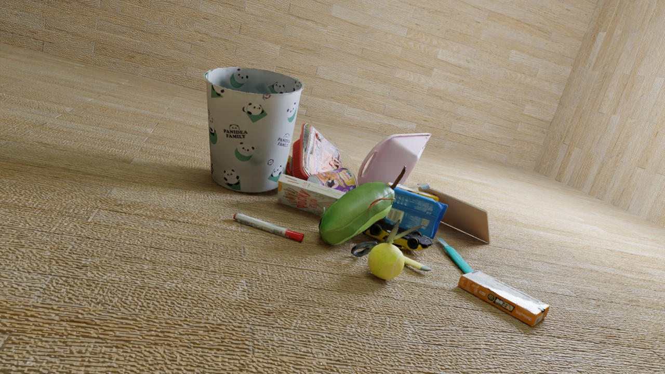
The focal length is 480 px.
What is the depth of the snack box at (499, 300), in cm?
90.6
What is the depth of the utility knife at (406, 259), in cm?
98.1
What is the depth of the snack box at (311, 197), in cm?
110.3
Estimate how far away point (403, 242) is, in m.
1.038
